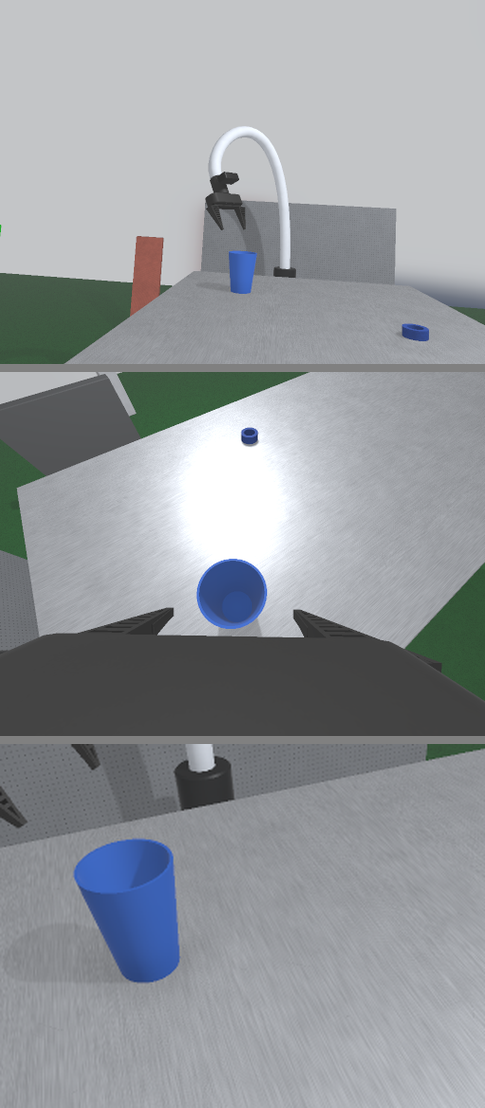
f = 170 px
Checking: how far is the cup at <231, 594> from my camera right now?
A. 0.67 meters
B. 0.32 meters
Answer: B.
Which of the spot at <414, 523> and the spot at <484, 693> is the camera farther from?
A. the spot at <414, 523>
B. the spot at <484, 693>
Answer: B.
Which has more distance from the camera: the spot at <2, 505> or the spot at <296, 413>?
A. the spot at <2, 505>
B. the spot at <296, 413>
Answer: A.
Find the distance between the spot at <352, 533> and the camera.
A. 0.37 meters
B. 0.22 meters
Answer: A.
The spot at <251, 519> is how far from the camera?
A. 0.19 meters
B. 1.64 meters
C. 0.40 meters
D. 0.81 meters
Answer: C.
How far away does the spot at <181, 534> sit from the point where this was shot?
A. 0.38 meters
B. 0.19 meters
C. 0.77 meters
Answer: A.
